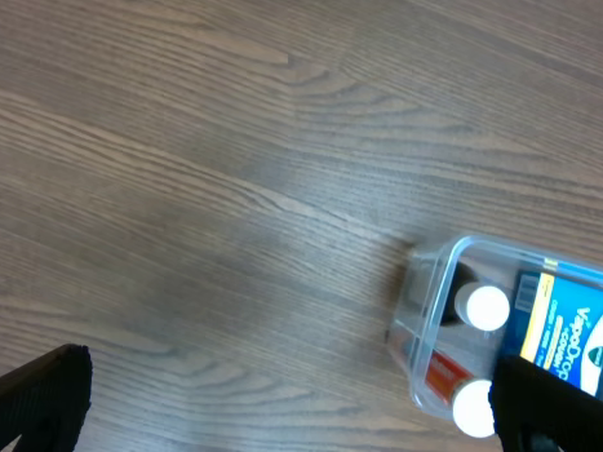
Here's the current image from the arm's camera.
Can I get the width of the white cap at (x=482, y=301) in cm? Around 3.4 centimeters.
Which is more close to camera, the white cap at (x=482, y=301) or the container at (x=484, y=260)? The white cap.
